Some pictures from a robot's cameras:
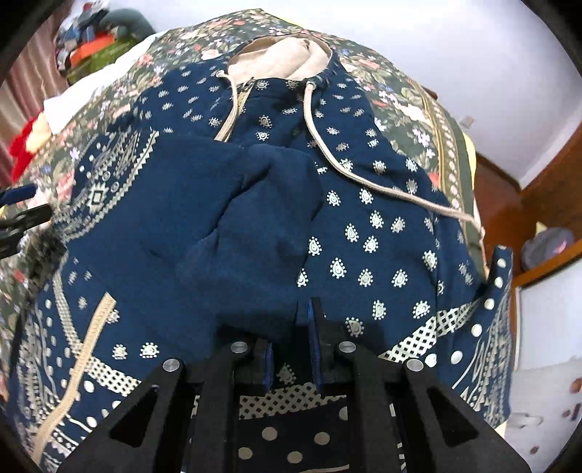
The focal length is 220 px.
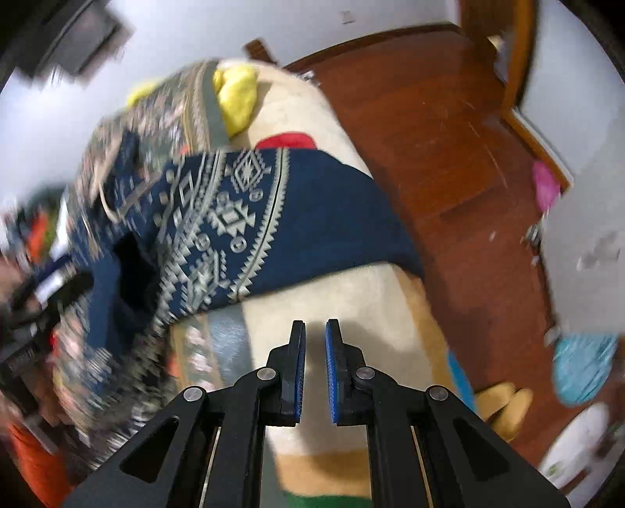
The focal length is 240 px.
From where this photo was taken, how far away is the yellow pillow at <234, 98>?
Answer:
Roughly 0.276 metres from the viewpoint.
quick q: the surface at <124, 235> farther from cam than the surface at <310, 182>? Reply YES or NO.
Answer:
NO
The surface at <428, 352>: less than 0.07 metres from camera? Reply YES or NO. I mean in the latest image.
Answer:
NO
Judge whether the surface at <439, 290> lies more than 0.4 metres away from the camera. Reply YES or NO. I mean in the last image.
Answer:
YES
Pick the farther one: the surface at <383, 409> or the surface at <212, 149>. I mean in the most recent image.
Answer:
It would be the surface at <212, 149>.
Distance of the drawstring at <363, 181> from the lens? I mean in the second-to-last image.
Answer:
The drawstring at <363, 181> sits about 0.148 metres away.
